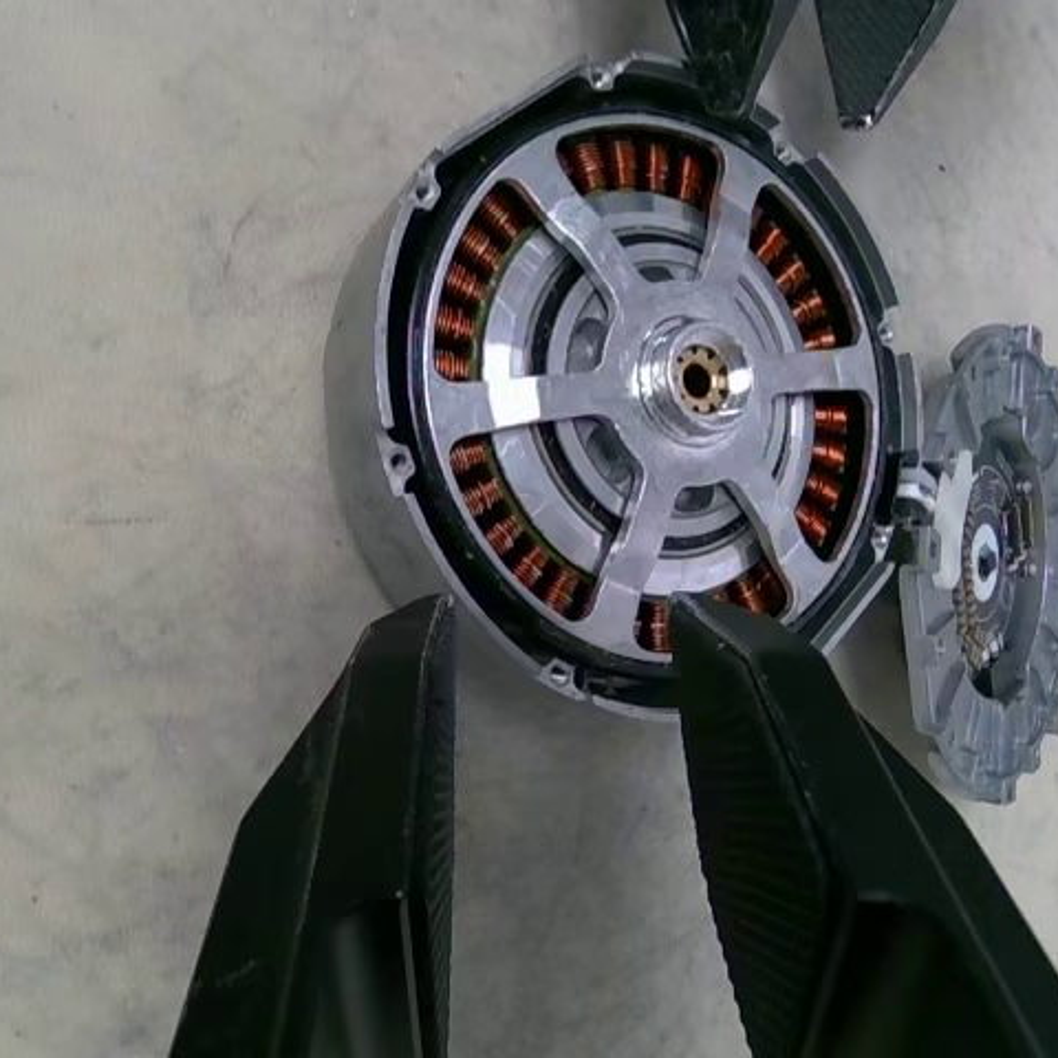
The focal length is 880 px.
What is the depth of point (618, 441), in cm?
12.1
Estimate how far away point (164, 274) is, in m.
0.11
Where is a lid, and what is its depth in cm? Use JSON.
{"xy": [995, 571], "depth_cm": 16.6}
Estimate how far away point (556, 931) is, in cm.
12.8
